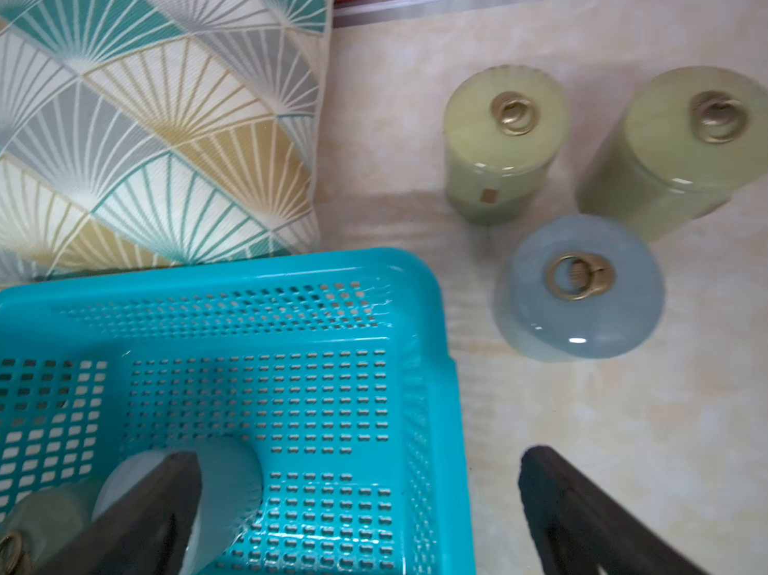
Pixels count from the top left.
Q: My fingers vs the olive canister at (696, 139): how far apart, left to right? In centimetres, please. Return JSON. Positive means right.
A: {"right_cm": 20.1}
Q: in my own camera frame should I move up or down so I'm pointing straight at the olive canister at (696, 139)
Return JSON.
A: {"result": "up"}
Q: What's the approach-axis offset to the olive canister at (696, 139) from the fingertips? In centimetres, please. Return JSON.
A: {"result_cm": 15.8}
